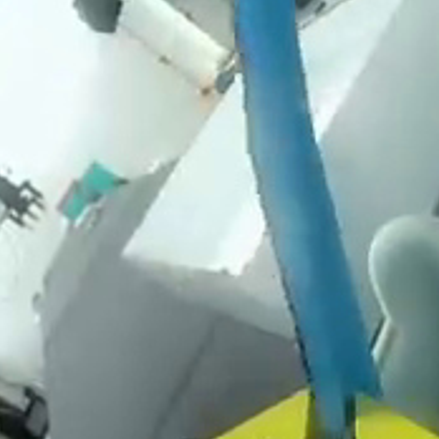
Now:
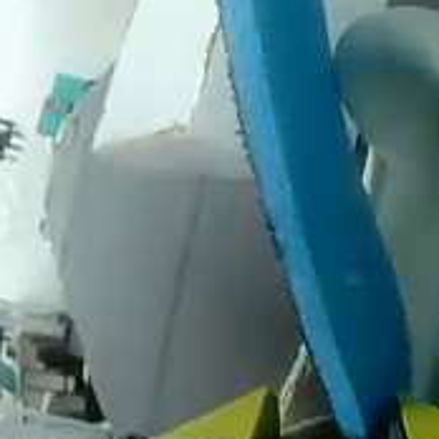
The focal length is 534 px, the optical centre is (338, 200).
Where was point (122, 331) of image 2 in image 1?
[98, 429]
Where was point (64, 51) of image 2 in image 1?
[105, 141]
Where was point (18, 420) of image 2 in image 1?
out of view
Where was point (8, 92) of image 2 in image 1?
[43, 161]
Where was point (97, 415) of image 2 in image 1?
out of view
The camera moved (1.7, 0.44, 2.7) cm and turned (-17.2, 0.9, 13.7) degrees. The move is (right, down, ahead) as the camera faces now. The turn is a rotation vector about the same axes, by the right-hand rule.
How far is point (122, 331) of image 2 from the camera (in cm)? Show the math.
Match in image 1: (98, 429)
Lens distortion: too large to triangulate
Depth ≈ 68.3 cm
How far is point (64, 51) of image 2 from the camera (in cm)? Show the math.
Match in image 1: (105, 141)
Lens distortion: too large to triangulate
Depth ≈ 402.3 cm
